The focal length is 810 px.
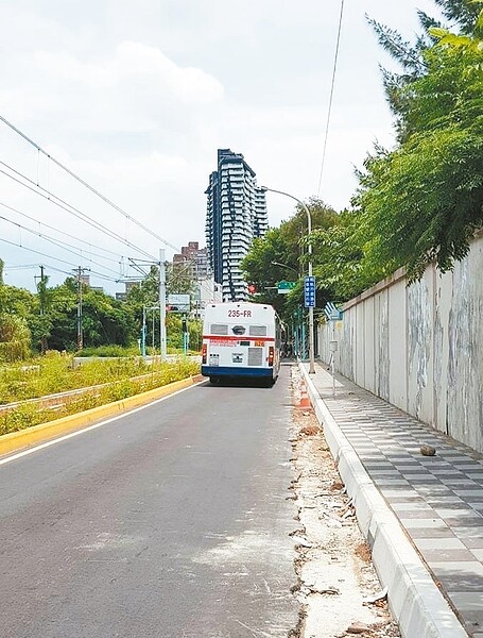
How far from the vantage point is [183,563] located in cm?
605

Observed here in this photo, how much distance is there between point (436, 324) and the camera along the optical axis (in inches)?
500

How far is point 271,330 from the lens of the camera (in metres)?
29.9

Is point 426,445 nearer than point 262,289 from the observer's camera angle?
Yes

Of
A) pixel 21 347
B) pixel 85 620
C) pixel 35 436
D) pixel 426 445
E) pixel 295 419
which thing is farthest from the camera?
pixel 21 347

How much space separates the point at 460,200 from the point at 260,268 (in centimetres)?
6331

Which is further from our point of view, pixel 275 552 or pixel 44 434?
pixel 44 434

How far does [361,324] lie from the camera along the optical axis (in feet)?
79.7

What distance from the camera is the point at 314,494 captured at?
8.97m

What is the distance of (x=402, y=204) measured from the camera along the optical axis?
8906 mm

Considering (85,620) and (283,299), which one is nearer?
(85,620)

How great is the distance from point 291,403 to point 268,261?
49.0 m

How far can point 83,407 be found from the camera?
18422 mm

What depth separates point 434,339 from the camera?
1290 centimetres

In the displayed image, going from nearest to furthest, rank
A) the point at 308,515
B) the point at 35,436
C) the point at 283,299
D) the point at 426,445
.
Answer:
the point at 308,515 < the point at 426,445 < the point at 35,436 < the point at 283,299

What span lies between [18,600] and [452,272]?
26.5ft

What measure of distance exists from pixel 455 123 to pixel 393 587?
5501mm

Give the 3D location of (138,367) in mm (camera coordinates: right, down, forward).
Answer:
(-4796, 2250, 37594)

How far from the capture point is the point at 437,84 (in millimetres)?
9625

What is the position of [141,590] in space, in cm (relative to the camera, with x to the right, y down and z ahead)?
(-67, 181, 539)

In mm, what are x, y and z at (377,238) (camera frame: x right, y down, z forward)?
(1712, -1010, 10172)

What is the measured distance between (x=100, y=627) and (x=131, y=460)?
265 inches

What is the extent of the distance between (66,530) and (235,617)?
107 inches
